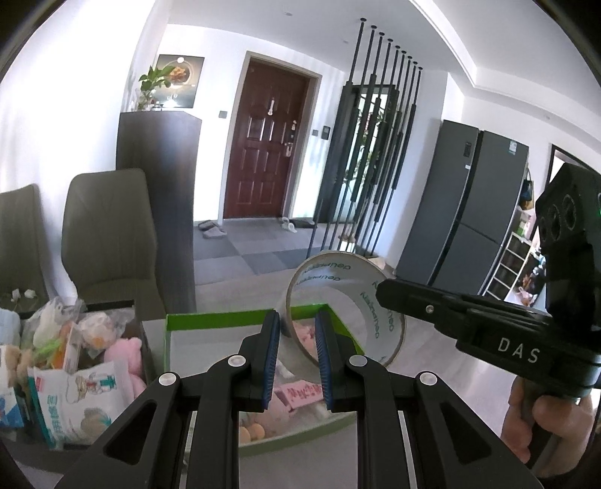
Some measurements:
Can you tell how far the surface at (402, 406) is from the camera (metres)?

0.061 metres

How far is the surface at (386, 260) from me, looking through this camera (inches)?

93.4 inches

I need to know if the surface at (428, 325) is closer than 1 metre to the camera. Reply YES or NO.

NO

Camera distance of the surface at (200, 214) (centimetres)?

248.0 centimetres

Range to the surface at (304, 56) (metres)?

2.028 metres

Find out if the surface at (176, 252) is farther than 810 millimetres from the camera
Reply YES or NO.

YES

